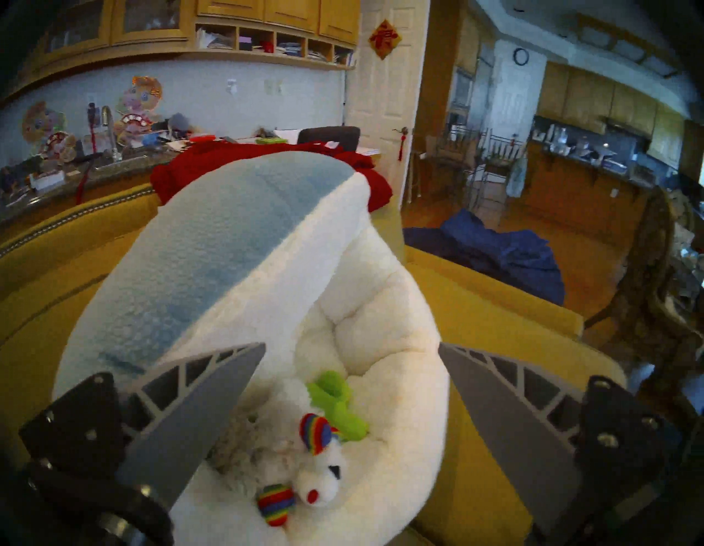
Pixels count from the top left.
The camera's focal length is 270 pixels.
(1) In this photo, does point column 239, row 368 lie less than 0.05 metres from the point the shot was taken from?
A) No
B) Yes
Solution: A)
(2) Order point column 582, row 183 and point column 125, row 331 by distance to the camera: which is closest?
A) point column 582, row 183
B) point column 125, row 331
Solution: B)
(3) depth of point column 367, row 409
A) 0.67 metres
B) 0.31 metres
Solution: B)
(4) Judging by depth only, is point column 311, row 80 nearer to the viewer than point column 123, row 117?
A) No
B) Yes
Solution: A)
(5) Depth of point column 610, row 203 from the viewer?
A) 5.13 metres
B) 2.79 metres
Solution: B)
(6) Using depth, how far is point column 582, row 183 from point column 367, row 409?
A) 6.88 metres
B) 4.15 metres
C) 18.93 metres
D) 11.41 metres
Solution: B)
